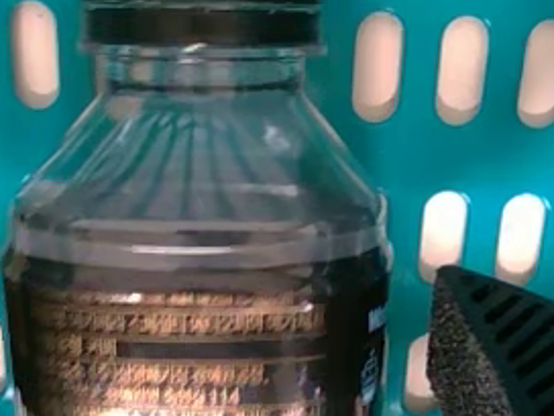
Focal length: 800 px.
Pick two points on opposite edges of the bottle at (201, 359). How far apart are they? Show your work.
Physical span ≈ 6.1 cm
Edge pixels: (12, 354), (381, 364)
Span in the image = √((381 − 12)² + (364 − 354)²) = 369 px
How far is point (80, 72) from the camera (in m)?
0.176
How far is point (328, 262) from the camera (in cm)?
12.1
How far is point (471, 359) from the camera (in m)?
0.115
